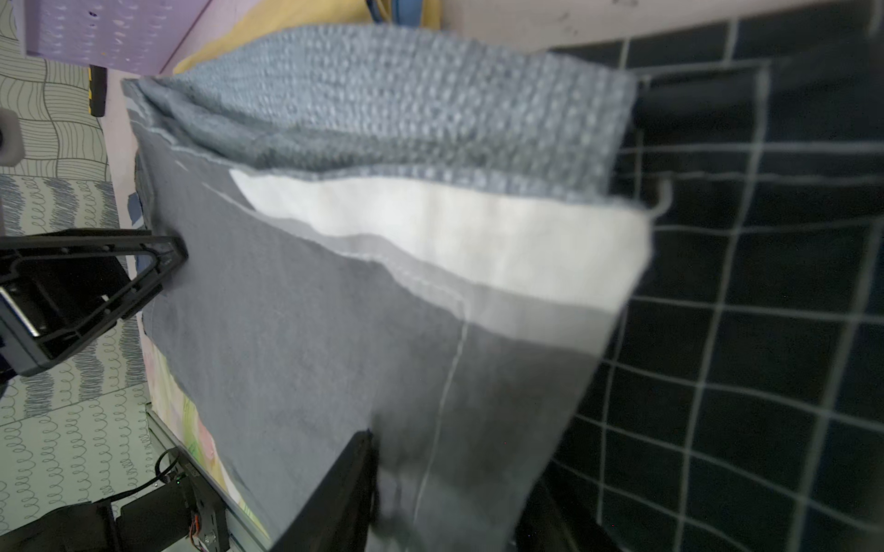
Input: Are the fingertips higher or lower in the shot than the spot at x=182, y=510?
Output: The fingertips are higher in the shot.
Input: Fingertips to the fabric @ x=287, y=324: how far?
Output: About 0.069 m from the fabric @ x=287, y=324.
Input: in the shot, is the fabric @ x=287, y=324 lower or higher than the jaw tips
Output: In the shot, the fabric @ x=287, y=324 appears higher than the jaw tips.
